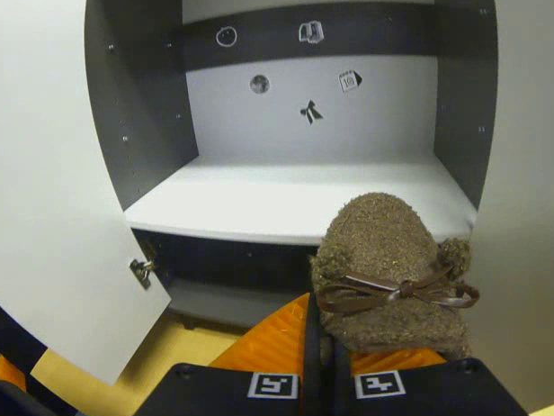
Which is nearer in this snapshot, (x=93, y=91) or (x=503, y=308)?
(x=503, y=308)

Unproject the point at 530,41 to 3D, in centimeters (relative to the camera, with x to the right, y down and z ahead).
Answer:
(19.5, -14.2, 12.2)

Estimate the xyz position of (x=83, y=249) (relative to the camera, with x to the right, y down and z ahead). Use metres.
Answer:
(-0.248, 0.069, 0.304)

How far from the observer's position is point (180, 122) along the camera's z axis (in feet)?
1.750

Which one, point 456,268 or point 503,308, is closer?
point 456,268

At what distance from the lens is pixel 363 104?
472 mm

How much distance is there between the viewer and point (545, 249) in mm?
140

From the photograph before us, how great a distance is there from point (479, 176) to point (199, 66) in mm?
542

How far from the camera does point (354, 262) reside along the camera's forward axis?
139 mm

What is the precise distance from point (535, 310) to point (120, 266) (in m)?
0.478

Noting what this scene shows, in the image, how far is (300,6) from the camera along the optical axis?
39.4cm

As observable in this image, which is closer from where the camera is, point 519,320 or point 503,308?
point 519,320

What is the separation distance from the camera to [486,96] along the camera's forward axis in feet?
0.761

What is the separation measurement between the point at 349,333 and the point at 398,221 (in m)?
0.086

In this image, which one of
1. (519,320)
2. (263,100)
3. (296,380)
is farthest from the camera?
(263,100)

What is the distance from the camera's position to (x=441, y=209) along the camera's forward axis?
305 mm

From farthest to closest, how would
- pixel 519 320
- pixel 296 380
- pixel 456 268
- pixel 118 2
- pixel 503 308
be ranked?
pixel 118 2
pixel 503 308
pixel 519 320
pixel 456 268
pixel 296 380

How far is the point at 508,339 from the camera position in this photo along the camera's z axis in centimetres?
17.2

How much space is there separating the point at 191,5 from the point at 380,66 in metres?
0.409

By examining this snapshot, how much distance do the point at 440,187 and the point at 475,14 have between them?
0.270 m

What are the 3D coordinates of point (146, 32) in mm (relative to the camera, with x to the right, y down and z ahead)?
(-240, -318, 368)

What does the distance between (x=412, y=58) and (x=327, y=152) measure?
0.861ft

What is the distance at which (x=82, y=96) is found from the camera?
278 millimetres
